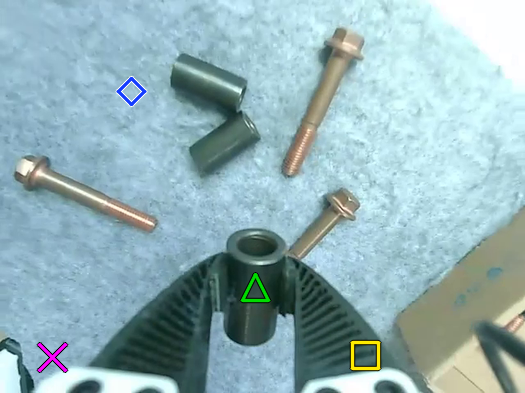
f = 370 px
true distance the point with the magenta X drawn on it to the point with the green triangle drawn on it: 8 inches
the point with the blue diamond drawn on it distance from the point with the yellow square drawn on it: 7 inches
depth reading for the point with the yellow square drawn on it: 3 inches
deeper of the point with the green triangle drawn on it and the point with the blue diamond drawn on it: the point with the blue diamond drawn on it
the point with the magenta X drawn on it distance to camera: 10 inches
